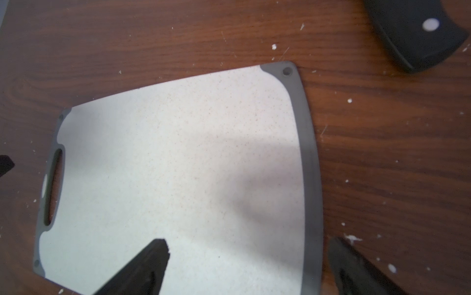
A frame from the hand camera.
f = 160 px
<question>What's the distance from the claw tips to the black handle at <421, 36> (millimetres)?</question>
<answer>Close to 163 millimetres.</answer>
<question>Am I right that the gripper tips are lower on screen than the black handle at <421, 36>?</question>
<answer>Yes.</answer>
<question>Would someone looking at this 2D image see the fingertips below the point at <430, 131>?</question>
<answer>Yes.</answer>
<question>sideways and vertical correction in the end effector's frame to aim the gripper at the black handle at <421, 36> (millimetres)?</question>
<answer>It's 113 millimetres right and 101 millimetres up in the gripper's frame.</answer>
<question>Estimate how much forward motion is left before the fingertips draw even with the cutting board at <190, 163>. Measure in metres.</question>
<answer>Approximately 0.08 metres.</answer>
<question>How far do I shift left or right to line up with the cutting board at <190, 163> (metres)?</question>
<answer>0.05 metres left.</answer>
